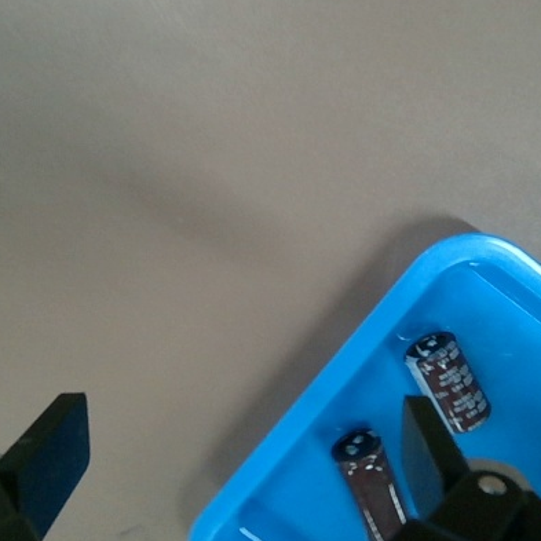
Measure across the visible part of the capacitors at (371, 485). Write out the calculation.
Physical span: about 2.4 cm
Edge pixels: (353, 494), (393, 476)
Span in the image = sqrt((393 - 353)^2 + (494 - 476)^2) = 44 px
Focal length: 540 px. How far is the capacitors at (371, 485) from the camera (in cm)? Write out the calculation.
Depth = focal length * physical span / span in the image = 540 * 2.4 / 44 = 29.5 cm
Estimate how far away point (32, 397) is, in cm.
33.4
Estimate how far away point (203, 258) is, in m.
0.309
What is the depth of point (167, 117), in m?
0.298
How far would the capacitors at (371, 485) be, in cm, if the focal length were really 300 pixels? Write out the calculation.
Depth = focal length * physical span / span in the image = 300 * 2.4 / 44 = 16.4 cm
